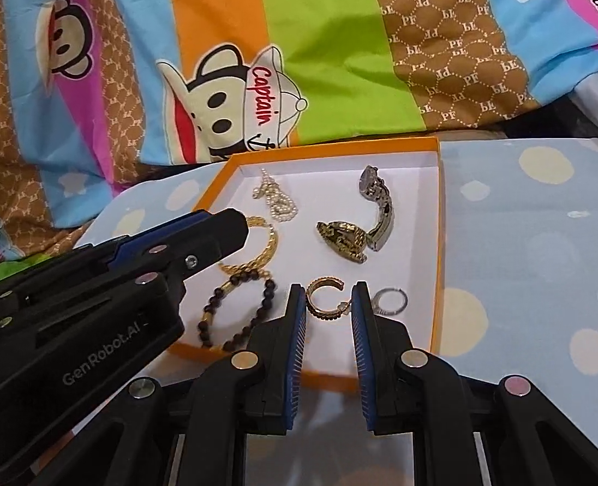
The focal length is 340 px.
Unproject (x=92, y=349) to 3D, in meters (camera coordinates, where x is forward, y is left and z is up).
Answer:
(0.062, 0.046, -0.024)

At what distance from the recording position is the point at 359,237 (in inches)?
9.24

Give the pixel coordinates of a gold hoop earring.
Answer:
(326, 298)

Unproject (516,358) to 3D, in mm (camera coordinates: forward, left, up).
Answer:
(148, -115, -66)

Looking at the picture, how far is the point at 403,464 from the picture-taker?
0.445ft

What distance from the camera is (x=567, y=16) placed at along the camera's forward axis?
9.73 inches

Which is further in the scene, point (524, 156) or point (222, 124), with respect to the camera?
point (222, 124)

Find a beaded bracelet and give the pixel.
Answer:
(235, 310)

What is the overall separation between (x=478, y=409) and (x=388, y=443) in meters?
0.106

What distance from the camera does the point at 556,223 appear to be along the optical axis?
189mm

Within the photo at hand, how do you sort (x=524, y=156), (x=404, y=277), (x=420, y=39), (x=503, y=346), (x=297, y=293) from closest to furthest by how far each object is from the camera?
(x=297, y=293)
(x=503, y=346)
(x=404, y=277)
(x=524, y=156)
(x=420, y=39)

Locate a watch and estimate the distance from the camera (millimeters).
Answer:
(378,203), 259 millimeters

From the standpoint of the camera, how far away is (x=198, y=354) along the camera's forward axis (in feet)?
0.642

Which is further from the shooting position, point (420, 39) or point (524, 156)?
point (420, 39)

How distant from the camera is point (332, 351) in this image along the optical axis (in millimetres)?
195

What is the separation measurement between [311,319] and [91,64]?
0.638 meters

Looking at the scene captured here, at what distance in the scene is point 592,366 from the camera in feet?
0.400

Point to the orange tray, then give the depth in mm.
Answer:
(439,249), 186 mm

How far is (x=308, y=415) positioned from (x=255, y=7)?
45.4 cm

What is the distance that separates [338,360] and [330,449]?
5.4 centimetres

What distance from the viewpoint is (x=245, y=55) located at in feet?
1.301
